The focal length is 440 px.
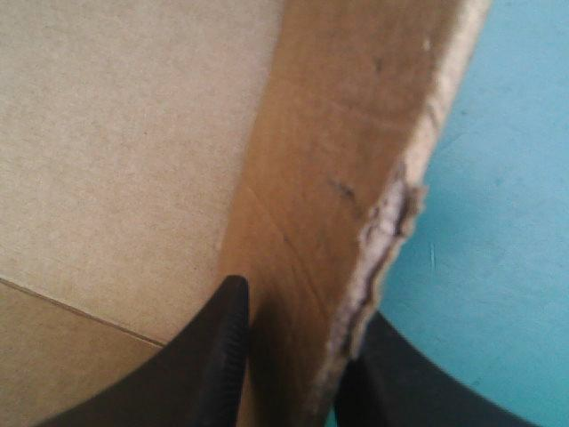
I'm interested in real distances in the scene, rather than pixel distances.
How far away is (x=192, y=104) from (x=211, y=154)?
0.068 feet

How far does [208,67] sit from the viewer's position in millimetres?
170

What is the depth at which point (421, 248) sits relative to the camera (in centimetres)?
17.9

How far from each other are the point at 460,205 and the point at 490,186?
0.52 inches

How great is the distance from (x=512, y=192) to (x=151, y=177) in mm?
142

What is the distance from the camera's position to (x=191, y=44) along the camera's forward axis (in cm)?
16.9

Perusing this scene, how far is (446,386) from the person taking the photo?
7.1cm

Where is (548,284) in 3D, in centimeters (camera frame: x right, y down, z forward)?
(10.2, 3.5, 17.2)

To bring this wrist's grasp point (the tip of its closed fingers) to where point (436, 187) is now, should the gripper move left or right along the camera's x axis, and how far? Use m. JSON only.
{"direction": "right", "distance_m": 0.059}

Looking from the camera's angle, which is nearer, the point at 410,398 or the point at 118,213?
the point at 410,398

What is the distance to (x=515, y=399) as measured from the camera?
182 millimetres

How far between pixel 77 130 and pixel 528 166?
17.9 centimetres

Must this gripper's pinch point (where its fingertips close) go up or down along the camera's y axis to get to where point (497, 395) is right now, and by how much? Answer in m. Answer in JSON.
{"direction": "down", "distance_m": 0.052}

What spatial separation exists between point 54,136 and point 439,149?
0.517 ft

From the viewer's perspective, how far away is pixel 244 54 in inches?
6.56

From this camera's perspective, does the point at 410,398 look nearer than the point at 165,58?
Yes

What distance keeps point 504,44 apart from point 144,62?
0.136m

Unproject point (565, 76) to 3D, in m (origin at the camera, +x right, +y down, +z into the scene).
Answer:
(0.101, -0.042, 0.159)

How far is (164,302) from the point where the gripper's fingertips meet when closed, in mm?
86

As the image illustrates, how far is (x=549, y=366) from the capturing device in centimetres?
17.7

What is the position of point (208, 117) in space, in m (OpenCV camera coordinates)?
(-0.030, -0.030, 0.173)

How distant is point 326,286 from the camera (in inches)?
3.56

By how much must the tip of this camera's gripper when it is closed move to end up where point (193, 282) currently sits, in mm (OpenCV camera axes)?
(-39, 6, 63)

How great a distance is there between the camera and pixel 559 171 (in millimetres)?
165
